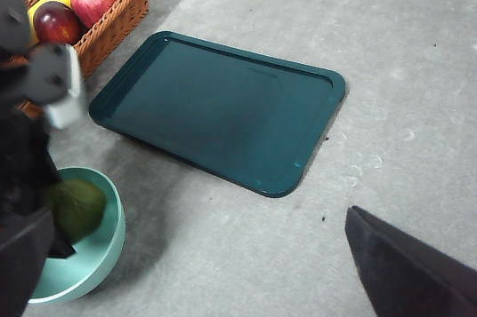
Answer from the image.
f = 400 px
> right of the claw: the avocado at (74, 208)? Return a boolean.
false
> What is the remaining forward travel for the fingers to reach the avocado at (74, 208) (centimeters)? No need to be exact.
18 cm
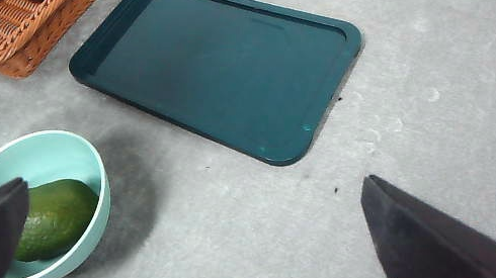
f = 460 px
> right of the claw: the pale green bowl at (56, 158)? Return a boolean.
false
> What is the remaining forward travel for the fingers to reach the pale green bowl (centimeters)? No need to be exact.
23 cm
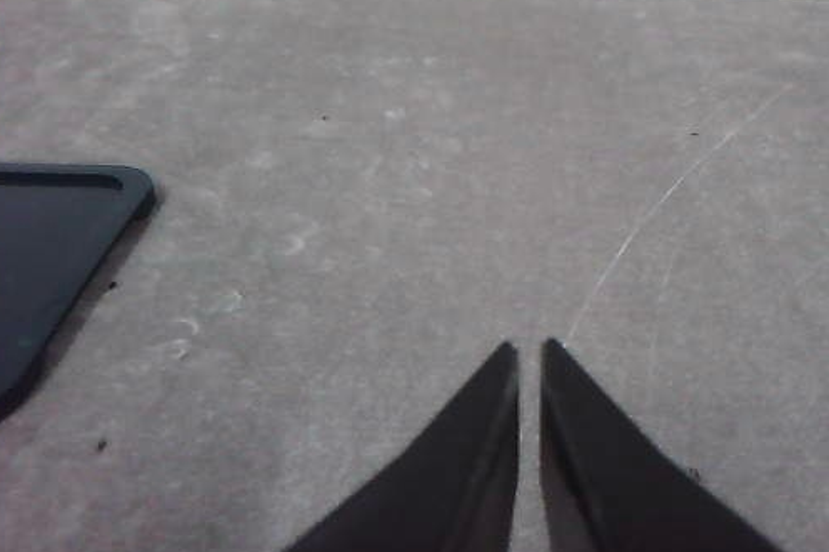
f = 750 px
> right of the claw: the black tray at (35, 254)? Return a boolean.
false
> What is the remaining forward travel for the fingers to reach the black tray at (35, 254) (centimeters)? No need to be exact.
19 cm
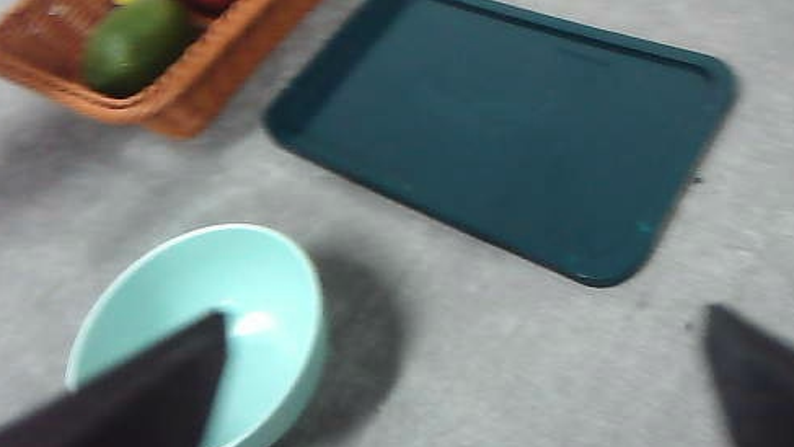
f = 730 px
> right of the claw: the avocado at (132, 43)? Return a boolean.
false
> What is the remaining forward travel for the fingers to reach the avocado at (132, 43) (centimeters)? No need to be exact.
37 cm
